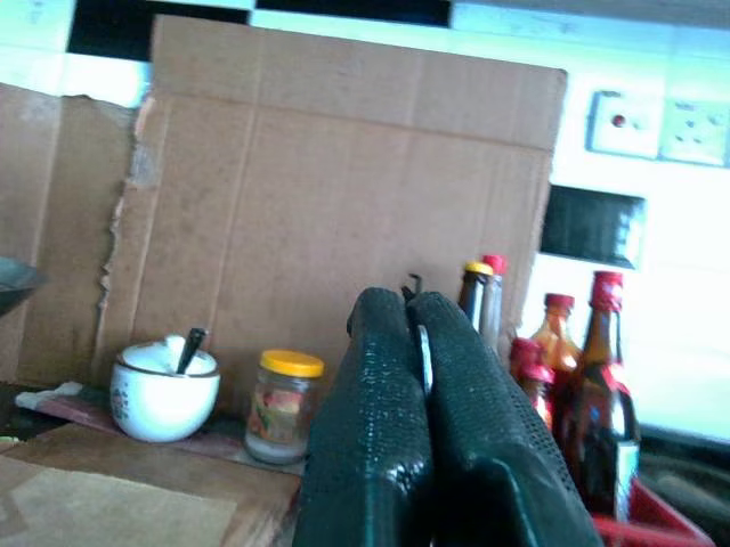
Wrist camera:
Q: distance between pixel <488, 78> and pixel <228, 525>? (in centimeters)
56.1cm
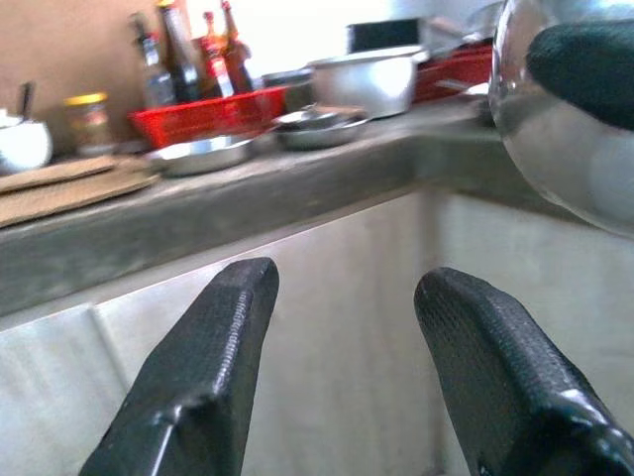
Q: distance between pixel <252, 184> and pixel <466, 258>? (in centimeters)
35.0cm
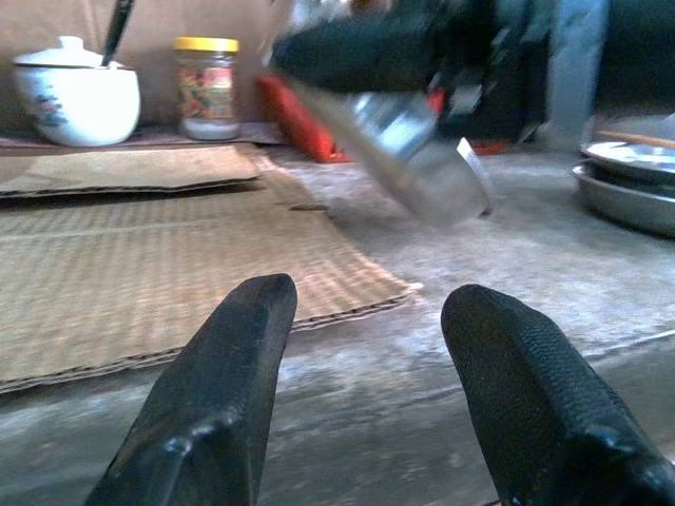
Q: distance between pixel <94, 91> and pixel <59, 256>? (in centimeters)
30.2cm
